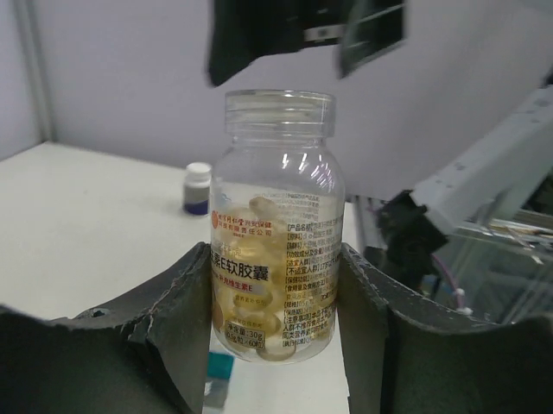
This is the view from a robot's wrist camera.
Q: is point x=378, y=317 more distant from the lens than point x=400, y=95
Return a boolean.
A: false
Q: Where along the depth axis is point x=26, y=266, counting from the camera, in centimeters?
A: 43.4 centimetres
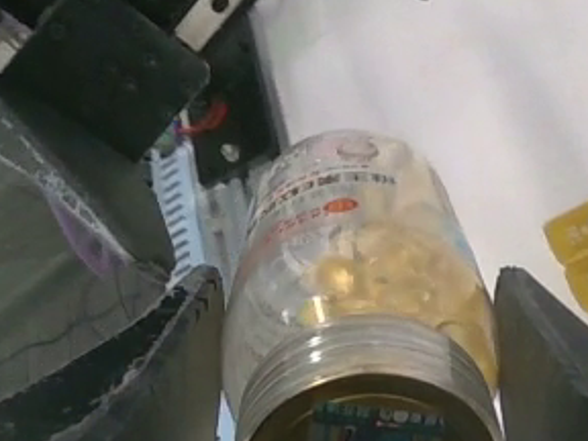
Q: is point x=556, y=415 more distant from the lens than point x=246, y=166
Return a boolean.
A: false
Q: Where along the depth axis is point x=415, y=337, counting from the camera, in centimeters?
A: 11.4 centimetres
